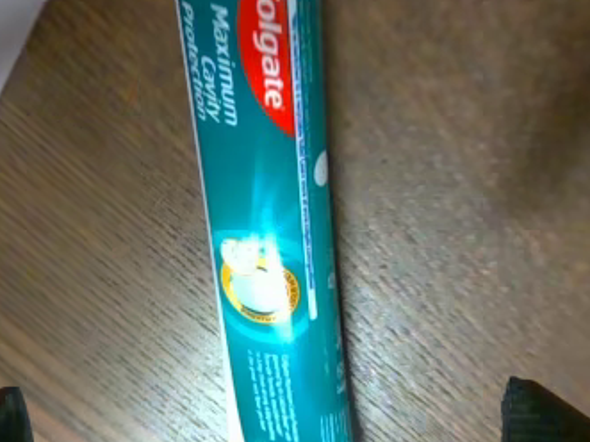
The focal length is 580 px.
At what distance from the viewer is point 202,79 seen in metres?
0.087

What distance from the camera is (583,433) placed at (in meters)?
0.075

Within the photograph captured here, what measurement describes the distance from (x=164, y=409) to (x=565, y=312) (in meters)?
0.097

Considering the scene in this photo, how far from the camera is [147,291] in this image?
0.131 metres

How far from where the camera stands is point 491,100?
0.105 meters

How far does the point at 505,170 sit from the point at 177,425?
101 mm

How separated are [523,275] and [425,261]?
2.0 centimetres

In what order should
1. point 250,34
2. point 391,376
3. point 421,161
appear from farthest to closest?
point 391,376 → point 421,161 → point 250,34

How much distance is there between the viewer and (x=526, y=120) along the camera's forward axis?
107mm

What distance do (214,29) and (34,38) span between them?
0.151 ft

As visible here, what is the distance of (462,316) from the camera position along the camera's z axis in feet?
0.416

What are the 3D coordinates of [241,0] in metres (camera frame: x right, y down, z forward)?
(-0.008, -0.031, 0.080)

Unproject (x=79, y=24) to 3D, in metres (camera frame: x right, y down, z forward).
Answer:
(-0.040, -0.037, 0.104)

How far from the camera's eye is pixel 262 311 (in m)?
0.109

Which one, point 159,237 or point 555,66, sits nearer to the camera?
point 555,66

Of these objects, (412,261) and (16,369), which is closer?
(412,261)

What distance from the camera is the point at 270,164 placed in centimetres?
9.3

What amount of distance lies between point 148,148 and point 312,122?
0.127 ft

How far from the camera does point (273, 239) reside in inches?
3.97

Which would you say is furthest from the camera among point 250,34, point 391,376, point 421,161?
point 391,376

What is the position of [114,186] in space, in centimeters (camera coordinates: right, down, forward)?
(-3.8, -0.7, 12.0)

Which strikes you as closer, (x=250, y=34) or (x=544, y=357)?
(x=250, y=34)
